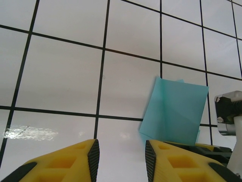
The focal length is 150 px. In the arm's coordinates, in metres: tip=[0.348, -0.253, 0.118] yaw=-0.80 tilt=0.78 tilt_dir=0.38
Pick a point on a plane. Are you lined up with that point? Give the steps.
Plane: at (174, 108)
Where the gripper would land if lowered straight down: (92, 137)
Gap right in the picture ≈ 0.122 m
Gap up in the picture ≈ 0.041 m
Picture right, in the arm's axes = (cos(yaw), sin(yaw)) = (cos(-0.80), sin(-0.80)) = (0.697, -0.717)
Picture up, in the arm's axes = (-sin(yaw), cos(yaw)) = (0.717, 0.697)
Move = gap right × picture right + gap up × picture up = 0.122 × (0.697, -0.717) + 0.041 × (0.717, 0.697) = (0.114, -0.059) m
Target = tip + move = (0.348, -0.253) + (0.114, -0.059) = (0.462, -0.312) m
Length of the move = √(0.114² + (-0.059)²) = 0.128 m
Lined up (within 0.02 m)? 0.128 ≥ 0.02, so no
